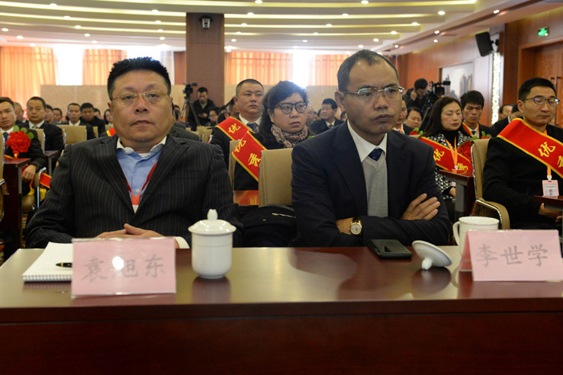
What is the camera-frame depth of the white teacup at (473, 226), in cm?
164.0
